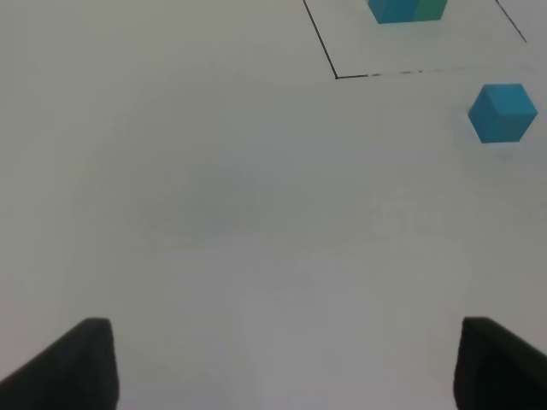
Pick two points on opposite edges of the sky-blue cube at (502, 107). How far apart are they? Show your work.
Real span ~ 5.4 cm
Edge pixels: (501, 85), (504, 142)
Span in the image = sqrt((504 - 501)**2 + (142 - 85)**2) = 57 px
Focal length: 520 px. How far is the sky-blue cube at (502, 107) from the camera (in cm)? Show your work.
Distance from the camera = focal length * real span / span in the image = 520 * 5.4 / 57 = 49.3 cm
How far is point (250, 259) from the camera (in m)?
0.399
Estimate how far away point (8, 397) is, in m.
0.085
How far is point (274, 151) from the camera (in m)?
0.471
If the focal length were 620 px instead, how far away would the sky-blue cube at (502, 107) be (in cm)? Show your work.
Distance from the camera = focal length * real span / span in the image = 620 * 5.4 / 57 = 58.7 cm
